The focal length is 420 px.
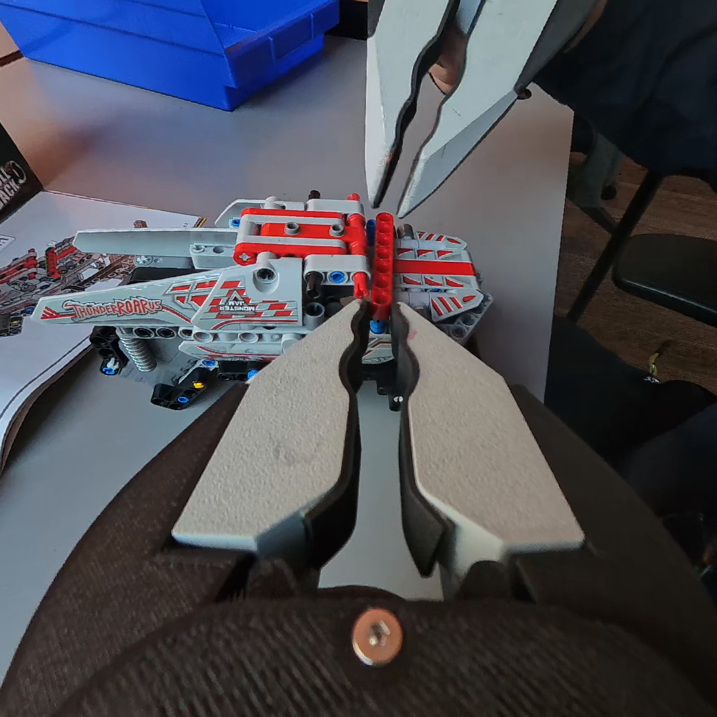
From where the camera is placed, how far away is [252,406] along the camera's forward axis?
0.298ft

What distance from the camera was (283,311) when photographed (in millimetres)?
150

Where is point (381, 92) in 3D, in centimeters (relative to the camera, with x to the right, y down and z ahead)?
(1.0, -10.7, 16.3)

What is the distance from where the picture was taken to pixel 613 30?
218mm

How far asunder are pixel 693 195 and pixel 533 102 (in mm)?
1535

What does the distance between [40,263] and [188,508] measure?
28.1 cm

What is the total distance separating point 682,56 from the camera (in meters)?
0.22

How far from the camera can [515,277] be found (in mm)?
267

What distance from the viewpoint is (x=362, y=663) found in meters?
0.05

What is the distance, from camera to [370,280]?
148 mm

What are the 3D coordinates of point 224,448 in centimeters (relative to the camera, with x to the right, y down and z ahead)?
(-2.5, 1.7, 8.2)

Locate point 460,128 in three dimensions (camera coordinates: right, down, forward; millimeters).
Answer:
(41, -92, 160)

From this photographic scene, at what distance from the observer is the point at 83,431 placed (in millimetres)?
208

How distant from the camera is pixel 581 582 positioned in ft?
0.19

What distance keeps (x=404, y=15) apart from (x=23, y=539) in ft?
0.85
